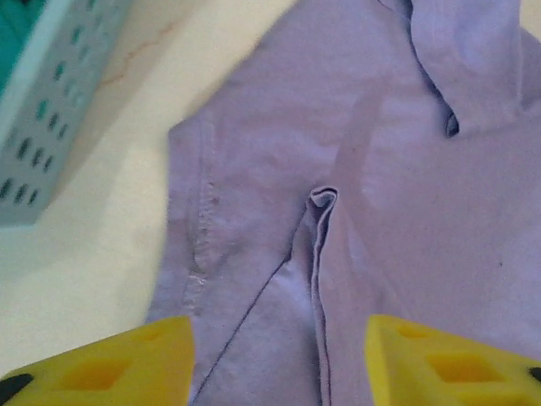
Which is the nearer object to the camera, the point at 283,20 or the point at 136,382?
the point at 136,382

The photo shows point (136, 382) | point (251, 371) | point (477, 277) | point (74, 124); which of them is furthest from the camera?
point (477, 277)

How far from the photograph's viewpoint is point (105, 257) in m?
0.176

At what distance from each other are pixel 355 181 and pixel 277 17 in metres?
0.105

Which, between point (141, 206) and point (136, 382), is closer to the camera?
point (136, 382)

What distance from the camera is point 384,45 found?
8.95 inches

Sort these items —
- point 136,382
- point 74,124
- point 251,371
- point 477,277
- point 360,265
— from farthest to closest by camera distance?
1. point 477,277
2. point 360,265
3. point 251,371
4. point 74,124
5. point 136,382

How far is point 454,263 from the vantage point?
22.7 centimetres

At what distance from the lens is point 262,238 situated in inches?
7.75

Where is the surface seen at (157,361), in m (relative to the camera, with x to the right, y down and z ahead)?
(-0.022, 0.030, 0.070)

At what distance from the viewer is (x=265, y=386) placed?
7.51 inches

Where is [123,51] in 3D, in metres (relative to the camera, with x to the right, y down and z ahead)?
(-0.075, -0.078, 0.186)

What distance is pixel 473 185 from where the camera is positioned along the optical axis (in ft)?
0.774

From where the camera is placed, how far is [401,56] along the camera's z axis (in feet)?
0.756

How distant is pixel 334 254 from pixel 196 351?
0.089 meters

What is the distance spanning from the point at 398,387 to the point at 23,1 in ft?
0.667

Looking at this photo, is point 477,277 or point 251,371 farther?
point 477,277

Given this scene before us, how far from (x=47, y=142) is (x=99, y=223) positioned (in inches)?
1.97

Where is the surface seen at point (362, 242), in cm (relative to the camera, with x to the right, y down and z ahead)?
(5.3, 2.3, 21.2)

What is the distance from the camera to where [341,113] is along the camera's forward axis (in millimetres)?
216

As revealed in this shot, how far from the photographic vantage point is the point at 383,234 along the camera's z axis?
216mm

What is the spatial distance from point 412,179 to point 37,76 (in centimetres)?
19.7

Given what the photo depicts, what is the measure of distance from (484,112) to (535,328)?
148 mm
